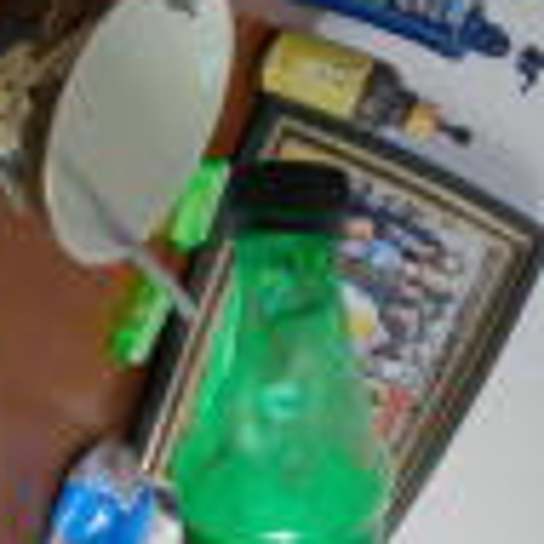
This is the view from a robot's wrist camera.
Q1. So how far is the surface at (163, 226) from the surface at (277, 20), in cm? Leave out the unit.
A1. 23.1

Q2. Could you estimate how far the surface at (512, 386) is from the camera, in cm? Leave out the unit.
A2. 58.3

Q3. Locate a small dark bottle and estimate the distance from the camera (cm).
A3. (357, 83), 41.9cm

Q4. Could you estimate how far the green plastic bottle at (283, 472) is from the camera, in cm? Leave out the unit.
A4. 9.2

